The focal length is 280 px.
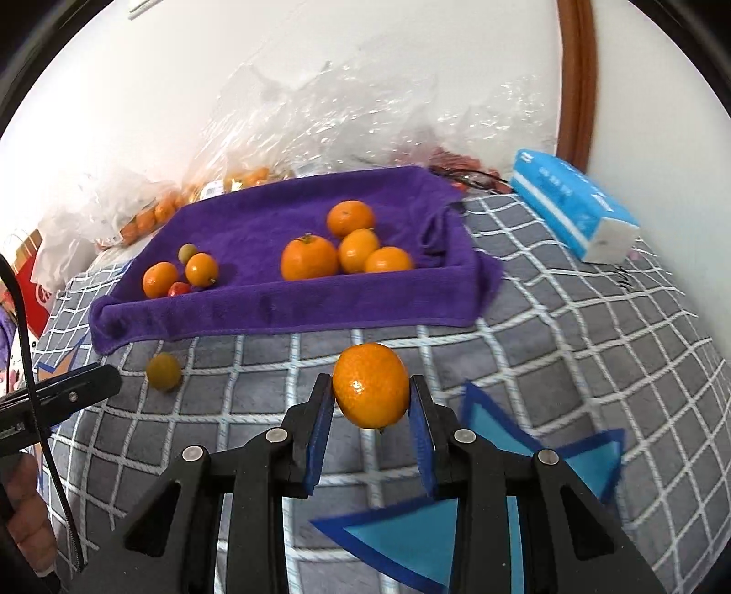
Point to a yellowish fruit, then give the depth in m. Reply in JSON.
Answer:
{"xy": [163, 370], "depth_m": 0.150}

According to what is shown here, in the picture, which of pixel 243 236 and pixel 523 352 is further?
pixel 243 236

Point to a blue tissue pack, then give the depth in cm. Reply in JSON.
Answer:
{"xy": [575, 205], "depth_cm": 20.2}

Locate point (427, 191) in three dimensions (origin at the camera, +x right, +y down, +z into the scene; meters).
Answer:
(0.059, -0.124, 0.269)

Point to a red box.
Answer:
[36, 283]

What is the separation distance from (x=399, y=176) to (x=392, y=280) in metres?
0.199

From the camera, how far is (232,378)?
16.6 centimetres

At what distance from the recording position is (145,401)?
0.151 metres

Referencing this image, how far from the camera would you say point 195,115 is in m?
0.341

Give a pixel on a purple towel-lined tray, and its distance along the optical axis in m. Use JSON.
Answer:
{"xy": [283, 315], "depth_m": 0.179}

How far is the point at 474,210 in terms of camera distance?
0.932ft

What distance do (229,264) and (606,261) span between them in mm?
382

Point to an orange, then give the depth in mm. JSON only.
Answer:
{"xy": [370, 386], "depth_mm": 102}

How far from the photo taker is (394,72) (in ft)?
0.702

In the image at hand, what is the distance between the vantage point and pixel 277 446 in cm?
7.1

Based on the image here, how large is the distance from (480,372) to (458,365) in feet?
0.045

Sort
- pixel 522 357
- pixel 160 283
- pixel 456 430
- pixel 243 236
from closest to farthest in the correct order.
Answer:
pixel 456 430
pixel 522 357
pixel 160 283
pixel 243 236

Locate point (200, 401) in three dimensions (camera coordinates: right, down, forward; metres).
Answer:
(-0.110, 0.059, 0.152)

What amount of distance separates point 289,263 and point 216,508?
0.165m

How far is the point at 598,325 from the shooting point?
0.158 metres

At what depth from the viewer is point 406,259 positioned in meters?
0.186

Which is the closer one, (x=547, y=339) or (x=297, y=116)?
(x=547, y=339)
